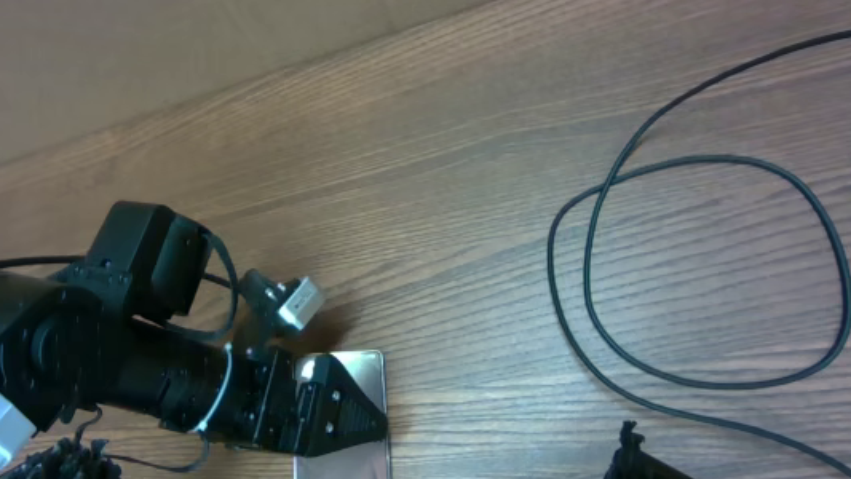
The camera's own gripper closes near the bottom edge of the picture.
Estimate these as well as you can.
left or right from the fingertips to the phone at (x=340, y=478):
Left
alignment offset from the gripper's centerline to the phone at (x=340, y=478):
0.6 in left, 10.4 in down
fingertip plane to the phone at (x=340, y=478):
10.2 in
